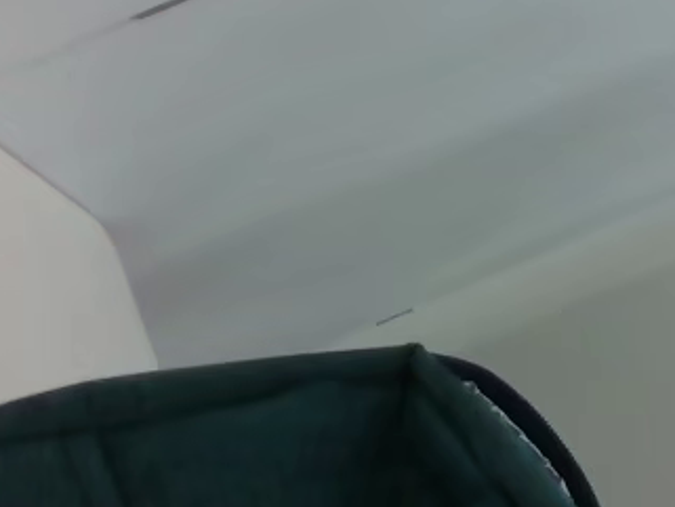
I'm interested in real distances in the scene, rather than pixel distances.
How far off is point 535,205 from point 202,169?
1.233 ft

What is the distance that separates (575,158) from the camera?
3.213 feet

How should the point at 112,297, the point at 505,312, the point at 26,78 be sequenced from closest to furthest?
the point at 26,78, the point at 112,297, the point at 505,312

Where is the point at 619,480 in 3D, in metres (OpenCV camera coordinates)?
(0.325, 0.263, 1.461)

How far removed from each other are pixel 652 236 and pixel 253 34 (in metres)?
0.764

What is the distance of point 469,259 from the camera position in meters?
1.141

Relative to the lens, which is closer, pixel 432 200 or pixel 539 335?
pixel 432 200

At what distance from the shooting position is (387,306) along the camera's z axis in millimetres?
1186

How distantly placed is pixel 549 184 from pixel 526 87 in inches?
8.35

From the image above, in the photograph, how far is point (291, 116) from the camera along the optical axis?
743mm

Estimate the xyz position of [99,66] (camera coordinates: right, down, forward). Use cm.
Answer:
(-11.3, -8.9, 62.4)

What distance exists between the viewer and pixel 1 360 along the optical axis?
55.4 centimetres

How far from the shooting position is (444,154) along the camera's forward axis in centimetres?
87.5

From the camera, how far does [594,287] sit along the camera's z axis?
1.439 meters

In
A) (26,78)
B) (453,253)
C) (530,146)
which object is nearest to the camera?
(26,78)

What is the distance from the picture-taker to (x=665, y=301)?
147.7 centimetres

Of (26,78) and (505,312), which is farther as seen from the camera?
(505,312)

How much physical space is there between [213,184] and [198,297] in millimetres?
204

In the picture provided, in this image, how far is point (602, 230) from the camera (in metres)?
1.211

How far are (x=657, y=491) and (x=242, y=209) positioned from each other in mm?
804

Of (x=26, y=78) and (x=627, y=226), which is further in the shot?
(x=627, y=226)

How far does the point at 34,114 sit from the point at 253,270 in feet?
1.106

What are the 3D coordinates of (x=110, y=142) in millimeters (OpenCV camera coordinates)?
(-122, -60, 701)
